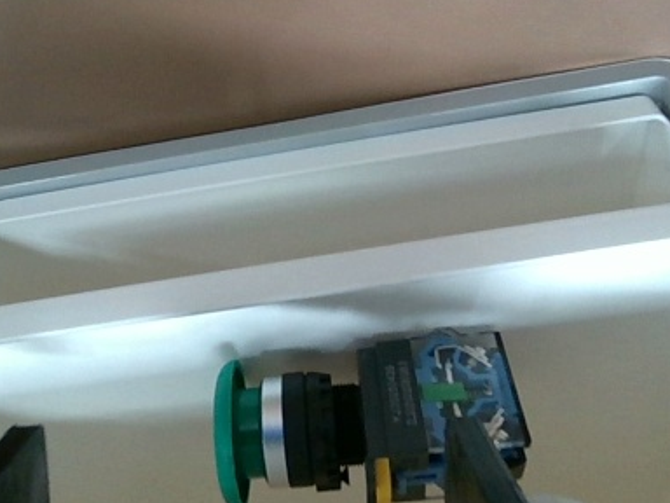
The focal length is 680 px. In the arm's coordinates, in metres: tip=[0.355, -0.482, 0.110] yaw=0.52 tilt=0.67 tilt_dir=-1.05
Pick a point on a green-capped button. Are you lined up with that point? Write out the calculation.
Green-capped button: at (306, 428)
Spot straight below the gripper: (251, 419)
Error right in the image ≈ 0.013 m
Error up in the image ≈ 0.000 m
Image right, in the arm's axes = (cos(yaw), sin(yaw)) = (cos(0.52), sin(0.52)) = (0.868, 0.497)
Image up, in the arm's axes = (-sin(yaw), cos(yaw)) = (-0.497, 0.868)
Move = error right × image right + error up × image up = 0.013 × (0.868, 0.497) + 0.000 × (-0.497, 0.868) = (0.011, 0.006) m
New position = tip + move = (0.355, -0.482) + (0.011, 0.006) = (0.366, -0.476) m
Distance to move = √(0.011² + 0.006²) = 0.013 m
Lined up (within 0.02 m)? 0.013 < 0.02, so yes
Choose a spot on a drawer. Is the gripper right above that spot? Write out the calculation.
Drawer: at (602, 276)
Spot straight below the gripper: (251, 419)
Error right in the image ≈ 0.085 m
Error up in the image ≈ 0.027 m
Image right, in the arm's axes = (cos(yaw), sin(yaw)) = (cos(0.52), sin(0.52)) = (0.868, 0.497)
Image up, in the arm's axes = (-sin(yaw), cos(yaw)) = (-0.497, 0.868)
Move = error right × image right + error up × image up = 0.085 × (0.868, 0.497) + 0.027 × (-0.497, 0.868) = (0.060, 0.066) m
New position = tip + move = (0.355, -0.482) + (0.060, 0.066) = (0.415, -0.416) m
Distance to move = √(0.060² + 0.066²) = 0.089 m
Lined up (within 0.02 m)? 0.089 ≥ 0.02, so no
